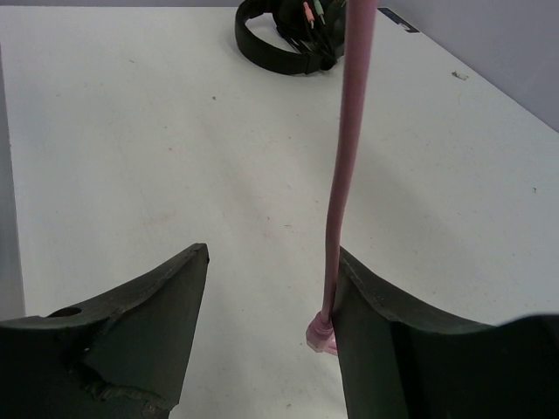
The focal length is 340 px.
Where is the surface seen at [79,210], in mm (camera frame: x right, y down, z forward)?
(-164, -3, 278)

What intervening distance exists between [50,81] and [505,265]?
51.3 centimetres

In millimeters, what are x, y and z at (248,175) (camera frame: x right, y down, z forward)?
(-31, -39, 340)

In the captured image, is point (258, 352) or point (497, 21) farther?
point (497, 21)

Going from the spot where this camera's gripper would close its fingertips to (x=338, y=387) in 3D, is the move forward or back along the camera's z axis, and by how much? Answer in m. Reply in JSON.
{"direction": "forward", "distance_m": 0.082}

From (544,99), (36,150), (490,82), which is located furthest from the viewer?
(490,82)

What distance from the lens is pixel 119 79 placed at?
1.302ft

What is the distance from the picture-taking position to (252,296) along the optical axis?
0.261 metres

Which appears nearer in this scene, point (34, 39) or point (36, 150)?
point (36, 150)

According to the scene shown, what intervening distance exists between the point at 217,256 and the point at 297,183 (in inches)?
4.58

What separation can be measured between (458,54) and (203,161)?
0.560m

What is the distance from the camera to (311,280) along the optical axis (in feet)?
0.916

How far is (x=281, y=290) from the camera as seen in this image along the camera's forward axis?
0.882 ft

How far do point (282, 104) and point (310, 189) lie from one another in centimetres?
14.4

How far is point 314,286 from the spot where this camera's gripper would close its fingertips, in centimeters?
13.7

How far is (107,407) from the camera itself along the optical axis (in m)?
0.070

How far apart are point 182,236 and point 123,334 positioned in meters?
0.216

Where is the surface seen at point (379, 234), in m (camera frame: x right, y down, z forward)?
(0.095, 0.019, 0.325)

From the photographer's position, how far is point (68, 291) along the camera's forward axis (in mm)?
237

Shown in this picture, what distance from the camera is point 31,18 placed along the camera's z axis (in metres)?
0.443

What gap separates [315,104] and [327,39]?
4.04 inches

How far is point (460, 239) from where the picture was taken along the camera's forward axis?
341 mm

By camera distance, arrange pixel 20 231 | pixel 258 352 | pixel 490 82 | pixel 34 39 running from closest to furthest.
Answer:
1. pixel 258 352
2. pixel 20 231
3. pixel 34 39
4. pixel 490 82

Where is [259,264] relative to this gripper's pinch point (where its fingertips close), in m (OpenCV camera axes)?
(-0.010, 0.024, 0.131)

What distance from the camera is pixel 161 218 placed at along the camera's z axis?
28.9cm

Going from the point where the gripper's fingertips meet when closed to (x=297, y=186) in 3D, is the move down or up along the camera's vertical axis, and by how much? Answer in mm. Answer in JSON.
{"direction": "up", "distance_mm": 45}

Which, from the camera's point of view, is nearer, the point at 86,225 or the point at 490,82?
the point at 86,225
